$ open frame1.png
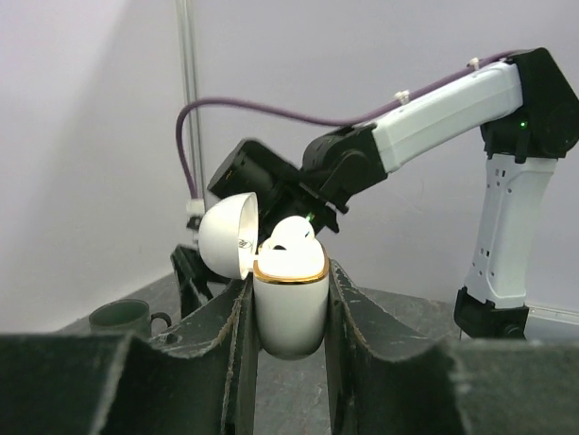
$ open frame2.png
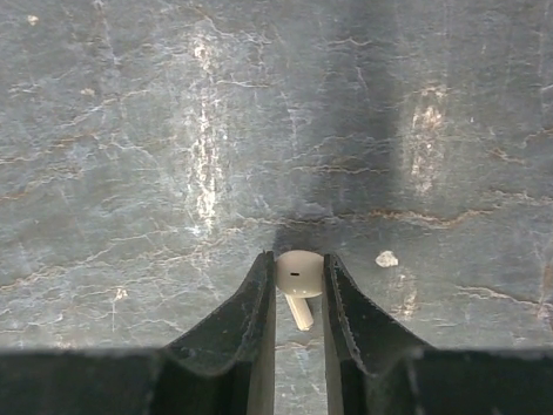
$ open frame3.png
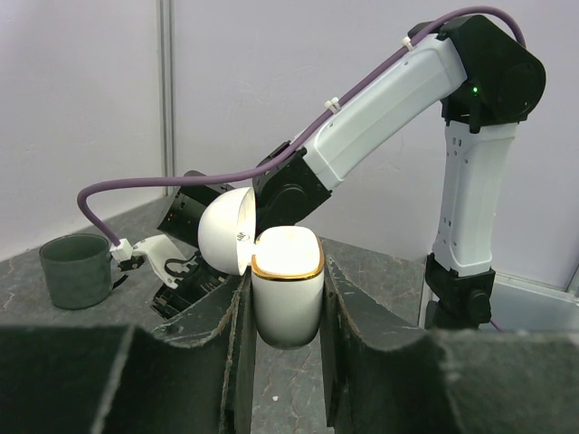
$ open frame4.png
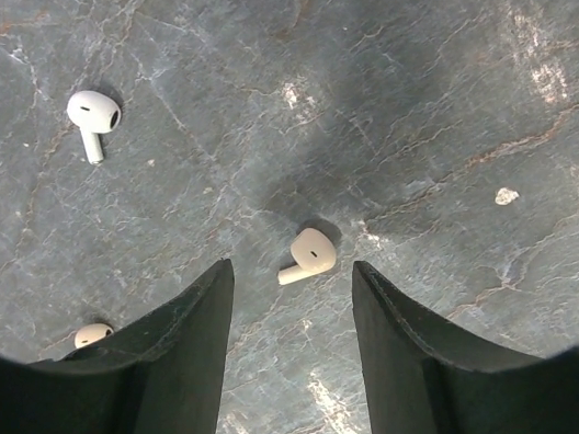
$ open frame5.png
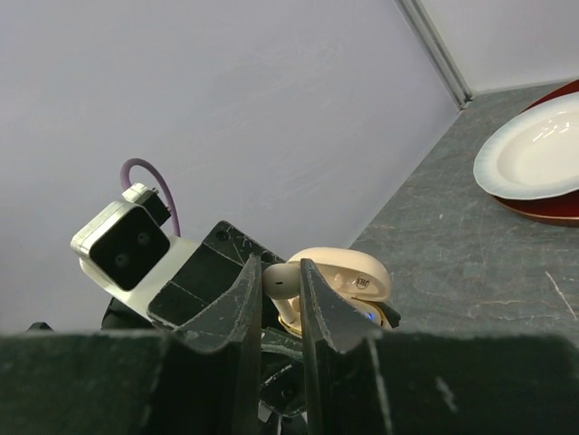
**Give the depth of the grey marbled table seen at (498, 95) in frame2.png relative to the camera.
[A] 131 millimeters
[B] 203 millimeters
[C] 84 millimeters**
A

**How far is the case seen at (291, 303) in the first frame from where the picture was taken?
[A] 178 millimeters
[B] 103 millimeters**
B

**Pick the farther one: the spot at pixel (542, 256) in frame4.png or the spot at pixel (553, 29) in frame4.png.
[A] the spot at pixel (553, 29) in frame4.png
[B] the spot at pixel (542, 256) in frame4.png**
B

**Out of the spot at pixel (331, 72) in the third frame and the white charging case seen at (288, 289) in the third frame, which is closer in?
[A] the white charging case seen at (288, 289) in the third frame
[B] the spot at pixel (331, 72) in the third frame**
A

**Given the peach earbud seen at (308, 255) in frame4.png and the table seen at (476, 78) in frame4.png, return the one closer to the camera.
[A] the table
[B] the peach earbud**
A

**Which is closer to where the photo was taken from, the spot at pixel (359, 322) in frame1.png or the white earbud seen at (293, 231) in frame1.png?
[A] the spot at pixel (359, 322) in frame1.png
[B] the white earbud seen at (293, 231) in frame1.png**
A

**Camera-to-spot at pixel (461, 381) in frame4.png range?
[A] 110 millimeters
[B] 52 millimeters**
B

